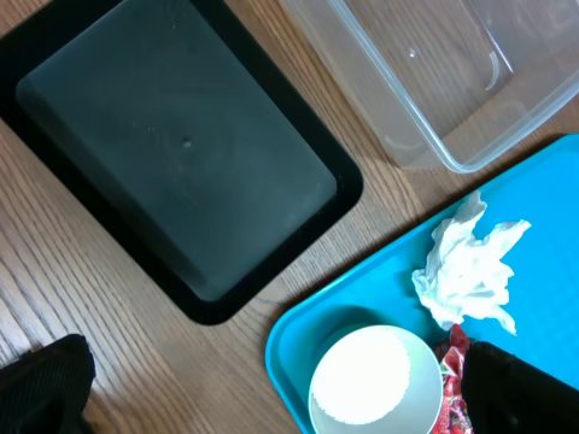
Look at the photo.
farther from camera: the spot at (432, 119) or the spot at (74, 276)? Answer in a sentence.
That's the spot at (432, 119).
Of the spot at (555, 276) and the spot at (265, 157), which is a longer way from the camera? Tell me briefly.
Looks like the spot at (555, 276).
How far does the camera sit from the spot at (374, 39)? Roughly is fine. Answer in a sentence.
The camera is 374 mm from the spot at (374, 39).
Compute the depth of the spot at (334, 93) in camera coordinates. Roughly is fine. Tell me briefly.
Close to 367 mm.
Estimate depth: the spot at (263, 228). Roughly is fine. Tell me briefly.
357 mm or so.
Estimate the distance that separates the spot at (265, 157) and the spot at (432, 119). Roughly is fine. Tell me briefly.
Straight line: 170 mm.
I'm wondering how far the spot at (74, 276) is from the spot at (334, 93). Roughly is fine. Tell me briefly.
Close to 283 mm.
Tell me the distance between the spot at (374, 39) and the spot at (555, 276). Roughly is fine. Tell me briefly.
approx 308 mm
